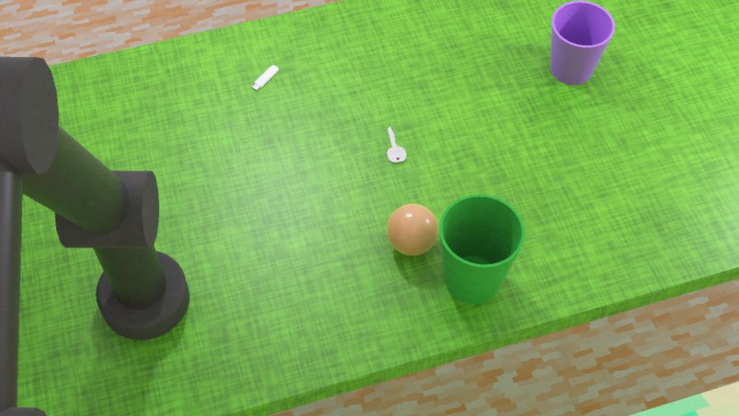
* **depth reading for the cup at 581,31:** 48.6 inches.
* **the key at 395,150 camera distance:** 46.4 inches.
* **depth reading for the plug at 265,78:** 48.6 inches.
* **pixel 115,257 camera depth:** 36.8 inches.
